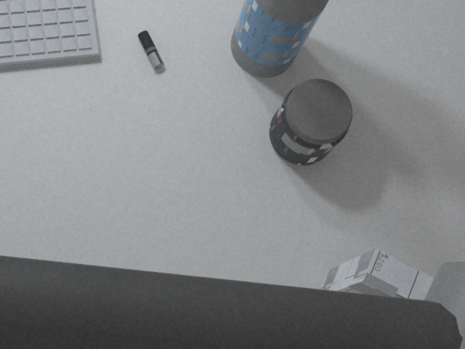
<question>In this picture, how far from the camera is the surface at (43,334) (centimetres)? Use a full sentence.</question>
<answer>Along the camera's viewing axis, the surface at (43,334) is 35 cm out.</answer>
<question>Which one is deeper in the image, the surface at (426,281) or the surface at (90,3)? Use a full sentence.</question>
<answer>In this photo, of the surface at (90,3) and the surface at (426,281), the more distant one is the surface at (90,3).</answer>
<question>How much distance separates the camera from the battery @ (150,49) (centimetres)? Use a full sentence.</question>
<answer>Measured from the camera, the battery @ (150,49) is 91 cm away.</answer>
<question>What distance separates the surface at (24,113) from the camera (centimetres)? Use a full sentence.</question>
<answer>The camera depth at the surface at (24,113) is 88 cm.</answer>
<question>Estimate depth: the jar @ (310,121). Use centimetres. Use a full sentence.</question>
<answer>The distance between the camera and the jar @ (310,121) comes out to 83 cm.</answer>
<question>How far is the surface at (261,79) from where the picture was taken (centimetres)? Use a full sentence.</question>
<answer>Along the camera's viewing axis, the surface at (261,79) is 94 cm out.</answer>
<question>Along the viewing direction, how far away is the surface at (24,297) (centimetres)? Use a full sentence.</question>
<answer>The surface at (24,297) appears at a camera distance of 36 cm.</answer>
<question>Not the pixel distance, the real one: how far is the surface at (24,297) from the battery @ (150,49) (centimetres)? Use a full sentence.</question>
<answer>A straight line from the surface at (24,297) to the battery @ (150,49) would be 60 cm long.</answer>
